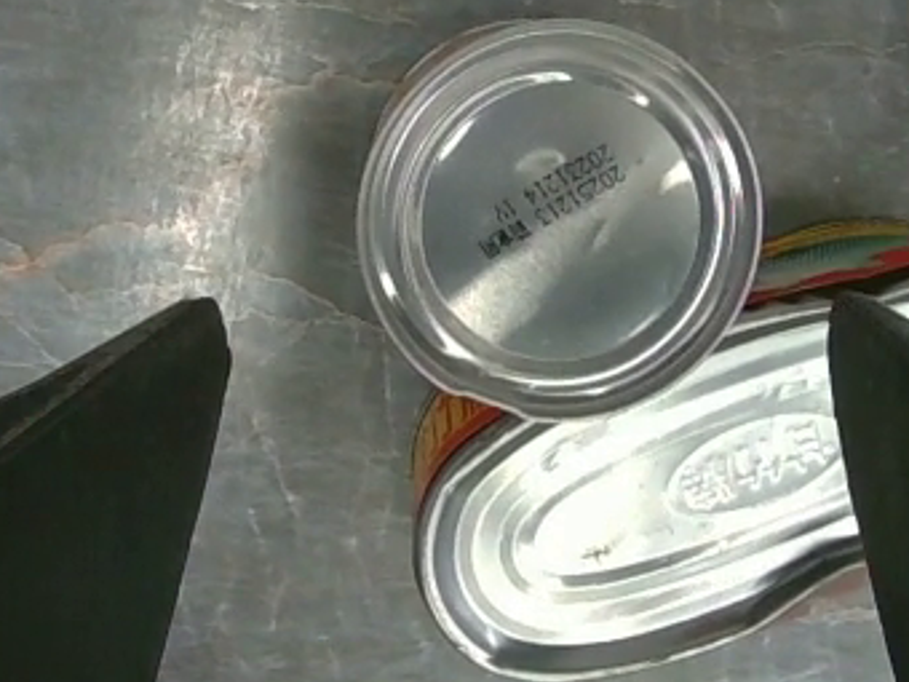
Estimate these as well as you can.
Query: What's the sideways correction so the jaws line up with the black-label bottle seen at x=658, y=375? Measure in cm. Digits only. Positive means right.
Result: not in this picture
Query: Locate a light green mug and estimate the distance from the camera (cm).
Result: not in view
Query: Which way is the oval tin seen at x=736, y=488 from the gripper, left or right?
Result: right
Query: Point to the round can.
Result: x=562, y=220
